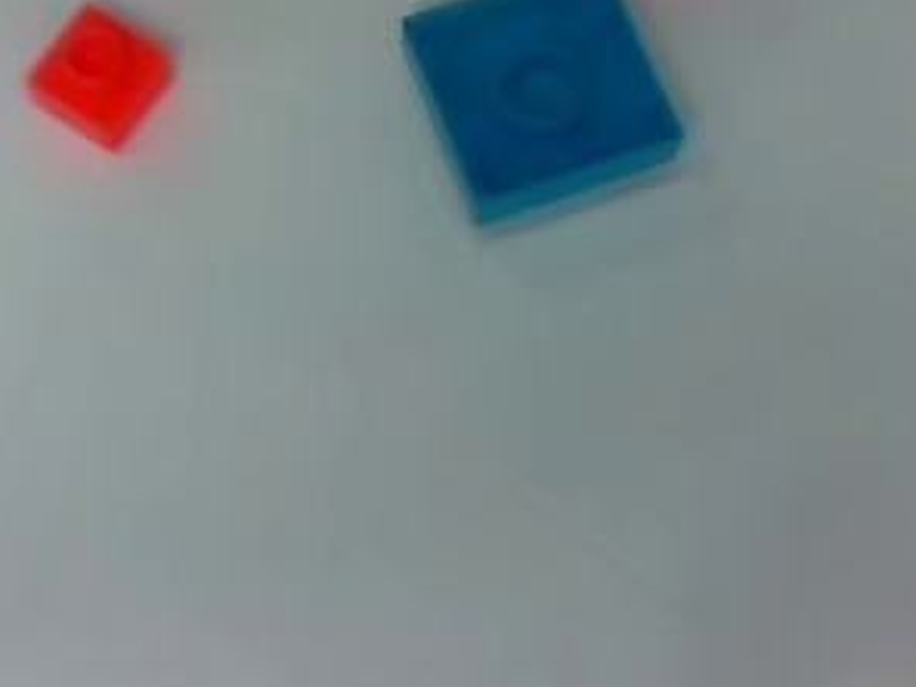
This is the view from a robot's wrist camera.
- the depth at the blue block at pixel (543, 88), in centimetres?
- The camera is 27.1 cm from the blue block at pixel (543, 88).
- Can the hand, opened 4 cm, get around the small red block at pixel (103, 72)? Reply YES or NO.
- YES.
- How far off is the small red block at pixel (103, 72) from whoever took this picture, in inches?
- Looks like 10.9 in.
